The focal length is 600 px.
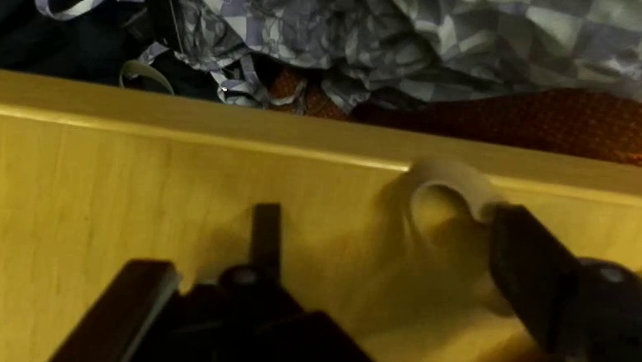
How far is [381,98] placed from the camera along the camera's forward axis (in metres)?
0.31

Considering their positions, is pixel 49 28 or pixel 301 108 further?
pixel 301 108

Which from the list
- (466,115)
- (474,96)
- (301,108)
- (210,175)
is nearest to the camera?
(210,175)

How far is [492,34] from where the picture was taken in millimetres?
201

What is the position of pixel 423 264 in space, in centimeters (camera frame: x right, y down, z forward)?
(2.9, 2.4, 17.5)

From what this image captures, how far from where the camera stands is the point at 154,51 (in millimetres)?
381

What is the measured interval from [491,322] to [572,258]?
6.6 cm

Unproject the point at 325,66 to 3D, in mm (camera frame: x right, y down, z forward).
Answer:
(2, -54, 283)

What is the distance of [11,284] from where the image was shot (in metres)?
0.16

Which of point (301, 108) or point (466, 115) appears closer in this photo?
point (466, 115)

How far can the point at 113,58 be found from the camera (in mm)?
380

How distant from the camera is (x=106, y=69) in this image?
1.264 feet

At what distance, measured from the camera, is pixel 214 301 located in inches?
4.66

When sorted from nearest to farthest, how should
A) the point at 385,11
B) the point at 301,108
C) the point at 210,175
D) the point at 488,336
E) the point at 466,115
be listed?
the point at 210,175 < the point at 488,336 < the point at 385,11 < the point at 466,115 < the point at 301,108

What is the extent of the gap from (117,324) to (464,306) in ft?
0.37

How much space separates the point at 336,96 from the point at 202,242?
0.680 ft

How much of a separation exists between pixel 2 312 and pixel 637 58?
0.19m

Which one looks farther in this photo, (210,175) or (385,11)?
(385,11)

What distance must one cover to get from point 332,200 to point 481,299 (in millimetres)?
57

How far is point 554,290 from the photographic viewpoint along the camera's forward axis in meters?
0.12

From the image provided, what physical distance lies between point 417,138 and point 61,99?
0.10 m

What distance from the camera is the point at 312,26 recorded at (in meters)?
0.27

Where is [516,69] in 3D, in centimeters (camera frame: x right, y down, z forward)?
(6.6, -3.8, 20.9)
